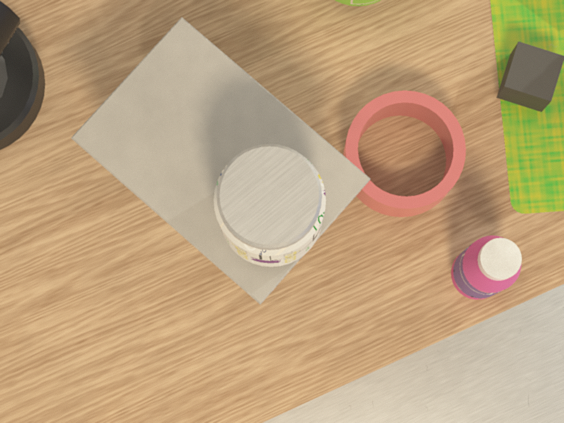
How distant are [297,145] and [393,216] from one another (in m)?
0.17

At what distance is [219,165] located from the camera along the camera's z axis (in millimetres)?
891

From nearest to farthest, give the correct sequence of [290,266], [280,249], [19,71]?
[280,249] → [290,266] → [19,71]

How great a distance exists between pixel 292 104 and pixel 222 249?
0.691ft

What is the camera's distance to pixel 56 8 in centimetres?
106.3

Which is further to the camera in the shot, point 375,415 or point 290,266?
point 375,415

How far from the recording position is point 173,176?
0.89 metres

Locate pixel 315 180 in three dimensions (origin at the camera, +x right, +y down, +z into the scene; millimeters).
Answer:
(21, -20, 791)

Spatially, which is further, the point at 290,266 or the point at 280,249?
the point at 290,266

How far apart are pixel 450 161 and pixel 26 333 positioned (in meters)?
0.37

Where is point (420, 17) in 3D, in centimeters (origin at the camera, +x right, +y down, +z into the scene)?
(11.7, -16.3, 106.0)

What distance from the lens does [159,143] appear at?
2.931 ft

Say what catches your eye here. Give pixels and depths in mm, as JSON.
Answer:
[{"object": "jar", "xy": [270, 204], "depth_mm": 789}]

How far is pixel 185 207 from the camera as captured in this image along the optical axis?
88.7 centimetres

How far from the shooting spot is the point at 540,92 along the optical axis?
1010 mm

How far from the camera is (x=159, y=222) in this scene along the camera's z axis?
1.04 meters

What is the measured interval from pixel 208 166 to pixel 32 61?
219 millimetres

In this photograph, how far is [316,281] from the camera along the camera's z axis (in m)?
1.03
